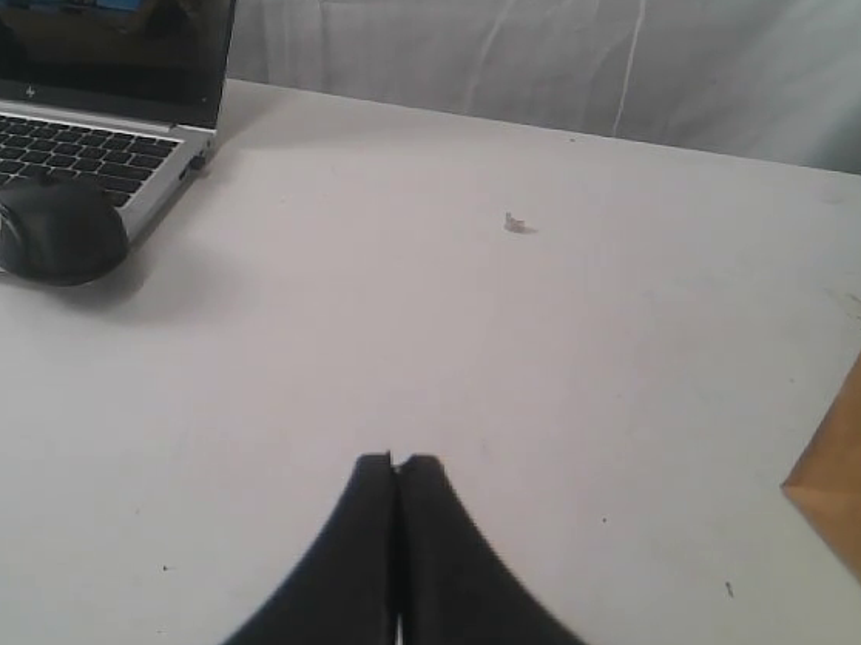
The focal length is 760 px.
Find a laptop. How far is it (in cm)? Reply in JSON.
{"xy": [53, 110], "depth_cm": 60.4}
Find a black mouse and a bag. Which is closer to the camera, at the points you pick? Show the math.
Black mouse: at (56, 230), depth ≈ 42.1 cm
Bag: at (846, 497), depth ≈ 34.0 cm
Compare the depths: 34.0 < 42.1
Answer: bag
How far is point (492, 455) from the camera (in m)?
0.374
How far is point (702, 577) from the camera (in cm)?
32.9
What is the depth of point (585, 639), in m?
0.299
